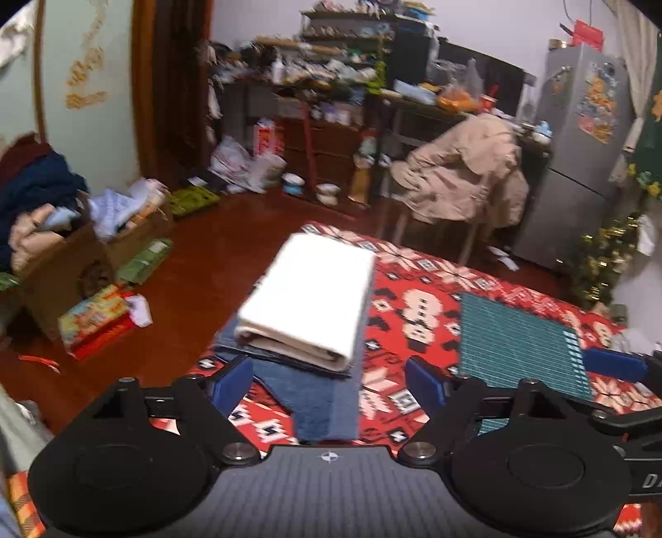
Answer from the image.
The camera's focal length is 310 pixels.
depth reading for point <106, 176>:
1.22 meters
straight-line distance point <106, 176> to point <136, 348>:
0.98 meters
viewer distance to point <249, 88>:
1.94 meters
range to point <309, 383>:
0.36 meters
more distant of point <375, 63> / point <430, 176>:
Point <375, 63>
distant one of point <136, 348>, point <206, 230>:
Point <206, 230>
